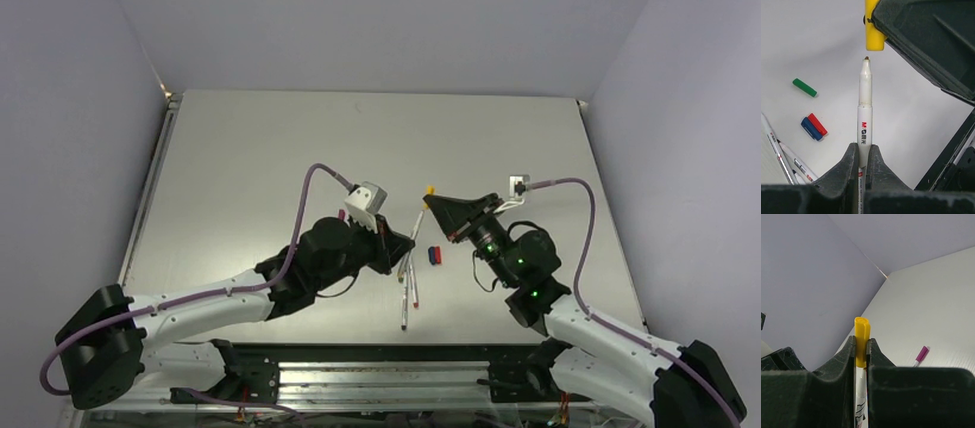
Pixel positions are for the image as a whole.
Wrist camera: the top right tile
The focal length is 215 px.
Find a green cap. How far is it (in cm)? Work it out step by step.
Position in the image: (805, 87)
Edges: (793, 80), (816, 95)
Size in pixels = sqrt((816 - 793)^2 + (95 - 80)^2) = 27 px
Physical size ≈ 4.4 cm
Distance from the camera = focal length * physical size / size in pixels = 215 * 4.4 / 27 = 35.0 cm
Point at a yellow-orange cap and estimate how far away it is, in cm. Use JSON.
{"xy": [875, 40], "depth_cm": 12.0}
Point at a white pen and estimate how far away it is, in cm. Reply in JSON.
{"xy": [864, 101], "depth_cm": 13.5}
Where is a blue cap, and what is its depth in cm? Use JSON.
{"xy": [810, 129], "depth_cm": 33.4}
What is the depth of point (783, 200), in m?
0.033
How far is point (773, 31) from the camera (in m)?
0.380
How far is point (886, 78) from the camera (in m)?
0.474
